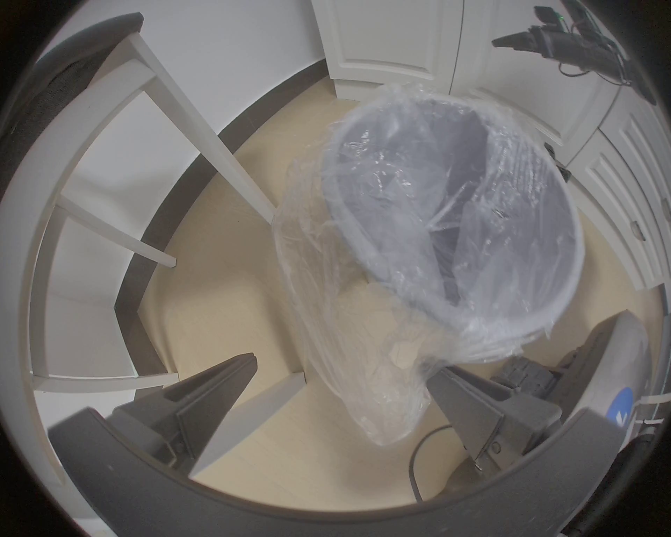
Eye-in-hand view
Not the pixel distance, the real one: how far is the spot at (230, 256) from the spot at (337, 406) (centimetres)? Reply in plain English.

In the real scene, the spot at (230, 256) and the spot at (337, 406) are separated by 40.1 cm, point to point.

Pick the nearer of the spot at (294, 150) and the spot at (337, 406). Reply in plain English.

Of the spot at (294, 150) and the spot at (337, 406), the camera is closer to the spot at (337, 406).

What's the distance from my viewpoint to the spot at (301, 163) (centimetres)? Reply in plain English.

Measured from the camera, the spot at (301, 163) is 44.9 cm away.

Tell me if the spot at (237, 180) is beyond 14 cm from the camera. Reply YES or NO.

YES

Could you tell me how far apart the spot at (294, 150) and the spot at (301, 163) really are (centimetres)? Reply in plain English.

Measured point to point, the spot at (294, 150) and the spot at (301, 163) are 7.6 cm apart.

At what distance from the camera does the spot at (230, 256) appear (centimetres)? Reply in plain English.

Seen from the camera, the spot at (230, 256) lies at a depth of 40.4 cm.

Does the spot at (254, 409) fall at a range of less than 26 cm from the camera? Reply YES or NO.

YES

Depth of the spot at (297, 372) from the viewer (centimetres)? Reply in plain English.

The spot at (297, 372) sits 30.2 cm from the camera.

